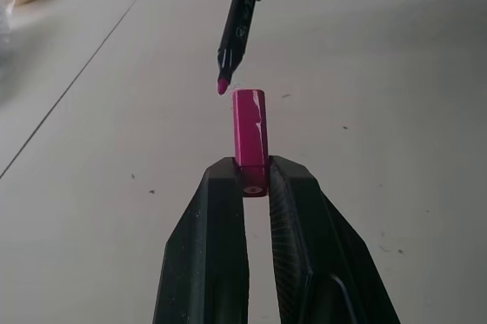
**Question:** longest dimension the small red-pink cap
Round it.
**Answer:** About 3 cm.

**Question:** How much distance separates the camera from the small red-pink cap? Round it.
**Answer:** About 10 cm.

